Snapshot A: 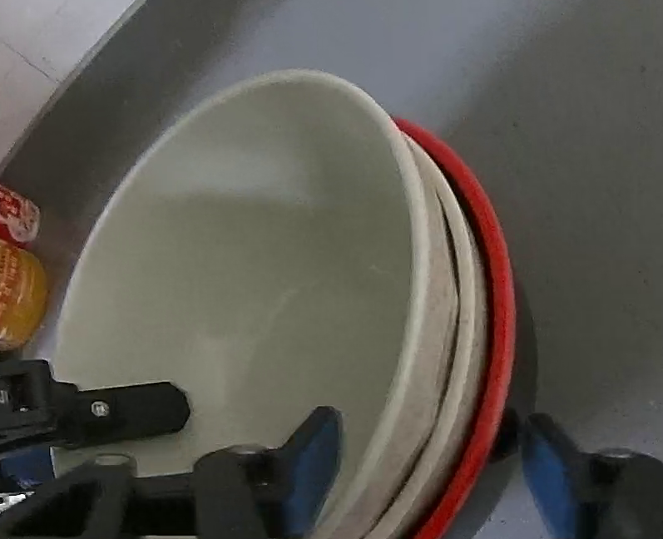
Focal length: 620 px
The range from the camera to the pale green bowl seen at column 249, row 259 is 204 millimeters.
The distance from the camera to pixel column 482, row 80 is 274 millimeters.
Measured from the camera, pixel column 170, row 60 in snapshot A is 490 millimeters away.
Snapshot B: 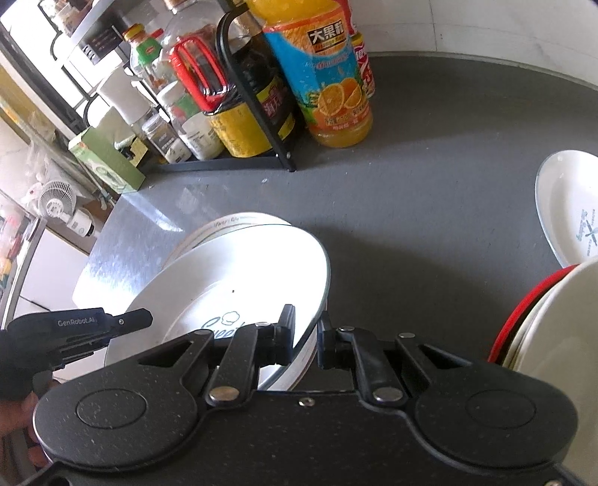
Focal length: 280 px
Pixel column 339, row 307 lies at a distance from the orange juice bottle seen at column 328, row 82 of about 218 millimeters.
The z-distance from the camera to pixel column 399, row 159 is 289 millimeters.
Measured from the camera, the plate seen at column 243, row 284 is 203 millimeters away.
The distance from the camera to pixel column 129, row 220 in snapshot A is 197 millimeters.
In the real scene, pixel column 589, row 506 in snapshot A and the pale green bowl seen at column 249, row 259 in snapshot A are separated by 144 millimeters, point to point.
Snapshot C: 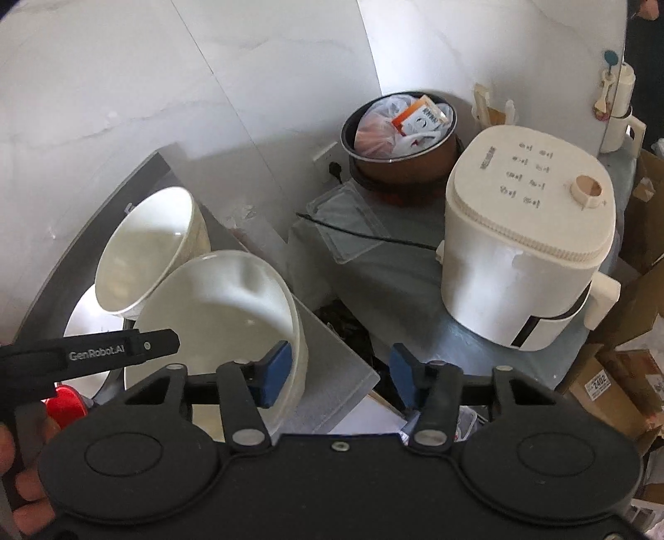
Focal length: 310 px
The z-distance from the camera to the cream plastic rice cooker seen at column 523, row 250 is 239 millimeters.
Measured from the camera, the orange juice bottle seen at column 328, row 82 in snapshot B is 240 millimeters away.
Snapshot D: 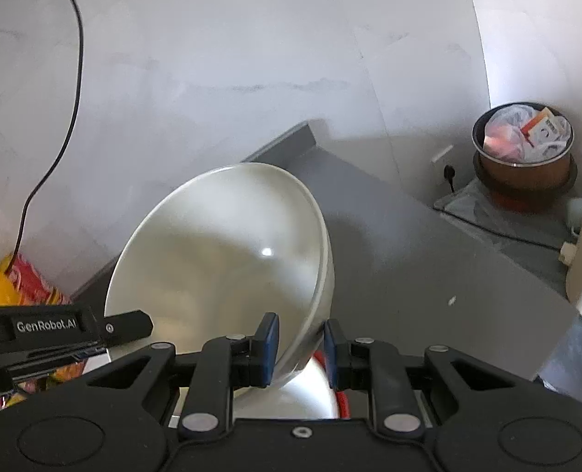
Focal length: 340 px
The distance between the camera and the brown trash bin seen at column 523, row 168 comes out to 526 millimeters.
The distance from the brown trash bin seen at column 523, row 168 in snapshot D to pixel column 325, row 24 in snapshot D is 450 millimeters.
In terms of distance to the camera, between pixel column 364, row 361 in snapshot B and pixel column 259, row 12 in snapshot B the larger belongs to pixel column 259, row 12 in snapshot B.
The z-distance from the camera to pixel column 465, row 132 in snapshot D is 807 millimeters.
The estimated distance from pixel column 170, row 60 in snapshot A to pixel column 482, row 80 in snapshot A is 314 millimeters.
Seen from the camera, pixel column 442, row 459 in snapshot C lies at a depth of 49 millimeters.
